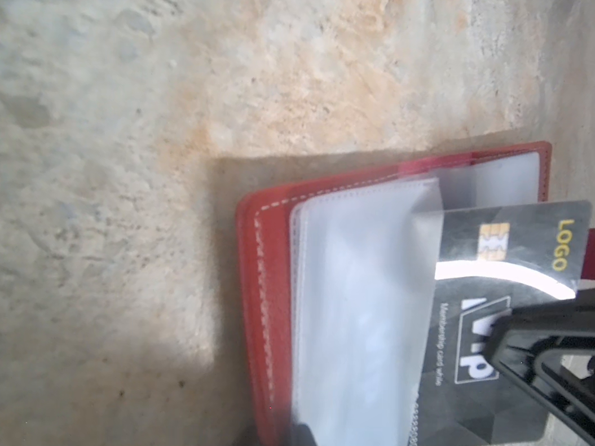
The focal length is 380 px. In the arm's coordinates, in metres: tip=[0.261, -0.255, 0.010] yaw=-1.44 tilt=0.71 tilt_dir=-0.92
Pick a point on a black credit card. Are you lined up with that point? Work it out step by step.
Black credit card: at (512, 243)
Where the gripper would land if it went straight down: (264, 439)
Gap right in the image ≈ 0.077 m
Gap up in the image ≈ 0.041 m
Image right, in the arm's axes = (cos(yaw), sin(yaw)) = (cos(-1.44), sin(-1.44)) = (0.130, -0.991)
Image up, in the arm's axes = (-sin(yaw), cos(yaw)) = (0.991, 0.130)
Move = gap right · image right + gap up · image up = 0.077 · (0.130, -0.991) + 0.041 · (0.991, 0.130) = (0.051, -0.071) m
New position = tip + move = (0.261, -0.255) + (0.051, -0.071) = (0.312, -0.326) m
Distance to move = √(0.051² + (-0.071)²) = 0.087 m
Lined up (within 0.02 m)? 0.087 ≥ 0.02, so no
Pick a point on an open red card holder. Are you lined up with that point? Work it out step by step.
Open red card holder: at (266, 307)
Where the gripper would land if it went straight down: (264, 439)
Gap right in the image ≈ -0.003 m
Gap up in the image ≈ 0.034 m
Image right, in the arm's axes = (cos(yaw), sin(yaw)) = (cos(-1.44), sin(-1.44)) = (0.130, -0.991)
Image up, in the arm's axes = (-sin(yaw), cos(yaw)) = (0.991, 0.130)
Move = gap right · image right + gap up · image up = -0.003 · (0.130, -0.991) + 0.034 · (0.991, 0.130) = (0.033, 0.007) m
New position = tip + move = (0.261, -0.255) + (0.033, 0.007) = (0.294, -0.248) m
Distance to move = √(0.033² + 0.007²) = 0.034 m
Lined up (within 0.02 m)? 0.034 ≥ 0.02, so no
